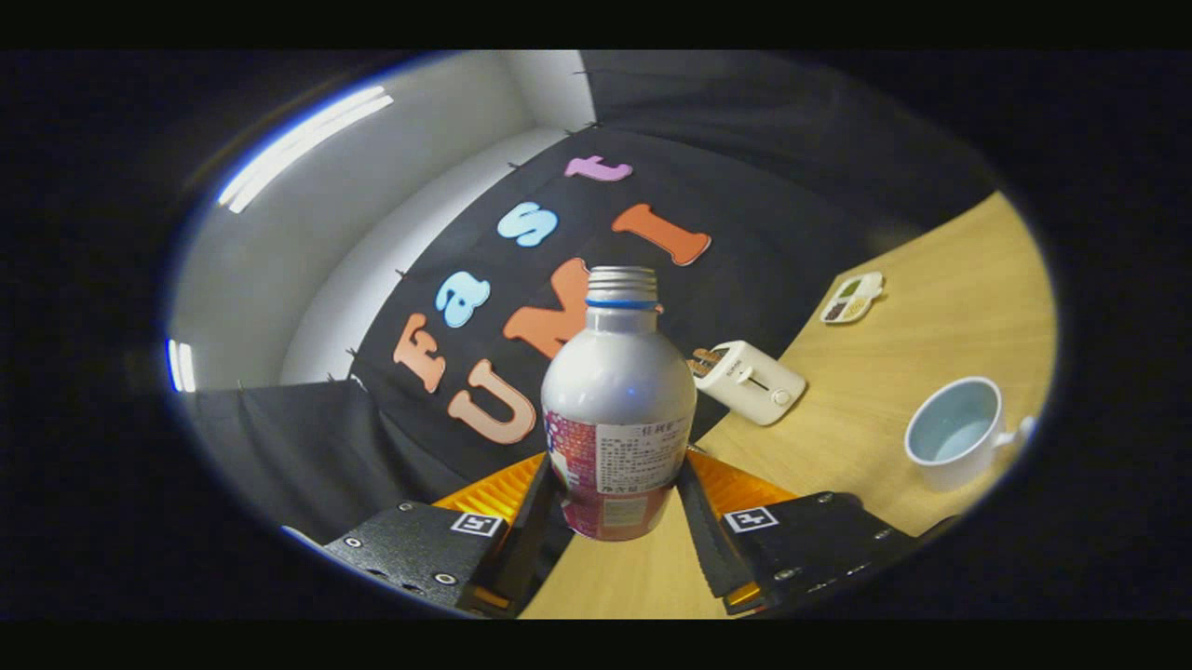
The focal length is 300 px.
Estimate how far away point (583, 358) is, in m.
0.10
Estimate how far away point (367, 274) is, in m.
1.34
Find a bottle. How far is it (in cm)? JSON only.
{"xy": [618, 384], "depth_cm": 9.8}
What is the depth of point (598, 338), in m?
0.11
